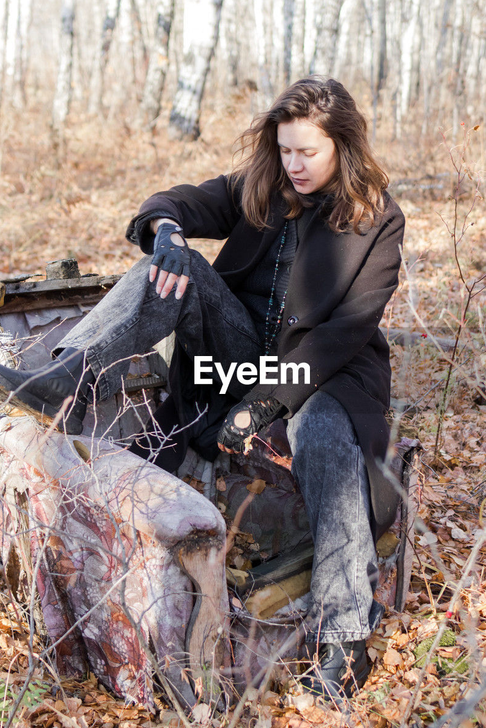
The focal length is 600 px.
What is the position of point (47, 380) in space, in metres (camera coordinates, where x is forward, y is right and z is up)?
(2.09, -0.68, -0.06)

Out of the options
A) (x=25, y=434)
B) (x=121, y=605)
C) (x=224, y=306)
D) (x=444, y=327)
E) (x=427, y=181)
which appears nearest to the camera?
(x=121, y=605)

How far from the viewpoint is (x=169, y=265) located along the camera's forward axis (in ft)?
7.90

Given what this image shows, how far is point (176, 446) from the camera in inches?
107

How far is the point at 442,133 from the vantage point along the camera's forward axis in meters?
3.32

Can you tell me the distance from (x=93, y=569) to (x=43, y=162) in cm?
930

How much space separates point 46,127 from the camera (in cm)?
1195

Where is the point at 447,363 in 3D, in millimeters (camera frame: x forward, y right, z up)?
(4408, 1506, 2)

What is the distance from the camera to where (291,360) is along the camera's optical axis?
2.39 metres

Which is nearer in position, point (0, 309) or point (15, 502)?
point (15, 502)

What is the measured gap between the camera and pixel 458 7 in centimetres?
1642

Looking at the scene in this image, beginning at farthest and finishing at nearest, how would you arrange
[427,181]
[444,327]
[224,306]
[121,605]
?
1. [427,181]
2. [444,327]
3. [224,306]
4. [121,605]

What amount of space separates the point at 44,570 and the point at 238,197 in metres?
1.96

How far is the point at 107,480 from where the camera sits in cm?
198

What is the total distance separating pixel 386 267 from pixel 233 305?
734mm

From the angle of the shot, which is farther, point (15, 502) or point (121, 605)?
point (15, 502)

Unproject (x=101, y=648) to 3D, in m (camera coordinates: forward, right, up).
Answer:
(2.13, -0.51, -1.02)

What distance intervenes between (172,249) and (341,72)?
60.9ft

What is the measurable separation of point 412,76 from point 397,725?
15.9 metres

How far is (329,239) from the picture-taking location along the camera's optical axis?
2656 millimetres

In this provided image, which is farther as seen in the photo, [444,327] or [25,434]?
[444,327]

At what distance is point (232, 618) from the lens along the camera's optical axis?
214 cm

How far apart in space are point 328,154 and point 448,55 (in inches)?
698
